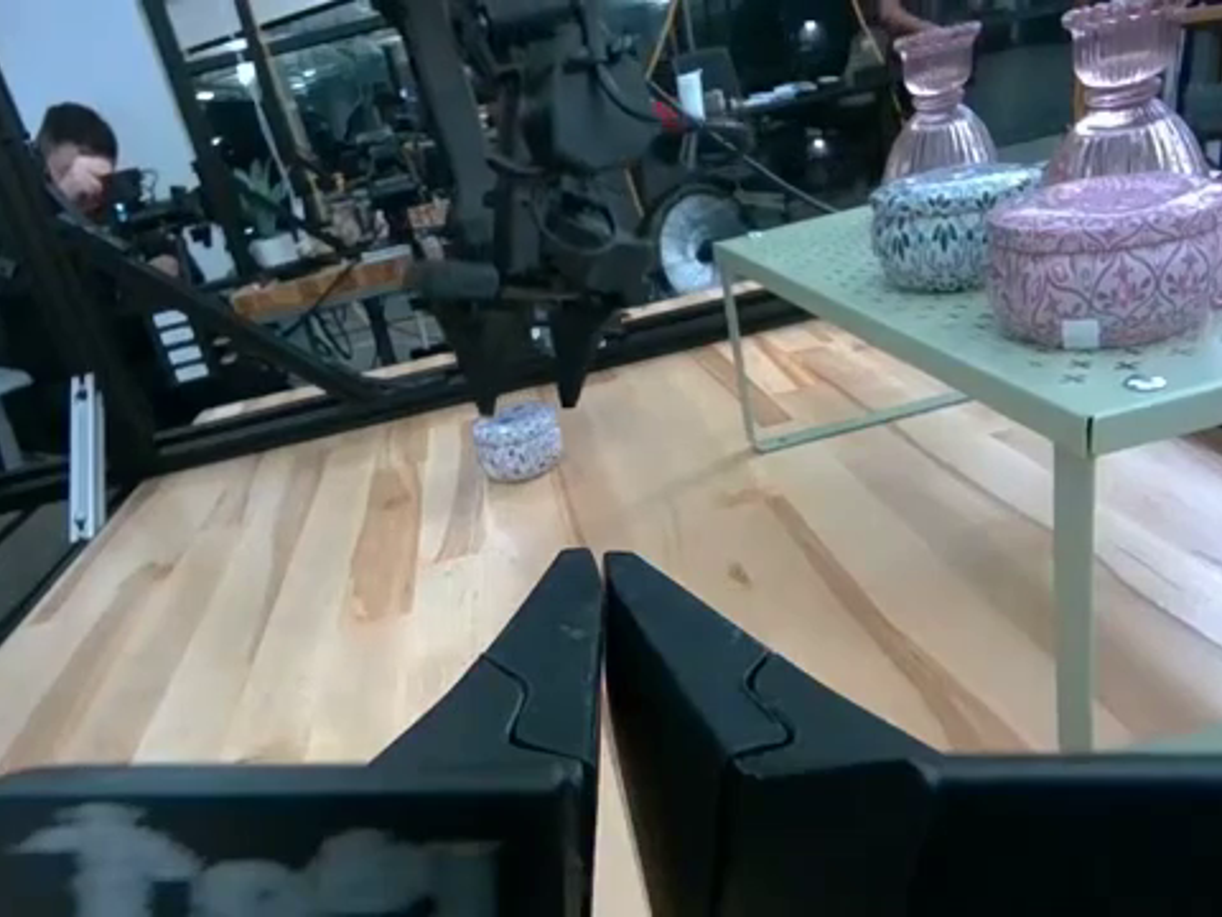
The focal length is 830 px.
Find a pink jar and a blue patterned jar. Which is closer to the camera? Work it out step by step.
Pink jar: pixel (1113, 243), depth ≈ 22.4 cm
Blue patterned jar: pixel (933, 205), depth ≈ 30.6 cm
Comparison: 22.4 < 30.6
Answer: pink jar
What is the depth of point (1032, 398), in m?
0.228
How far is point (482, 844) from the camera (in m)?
0.034
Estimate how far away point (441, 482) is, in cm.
60.7
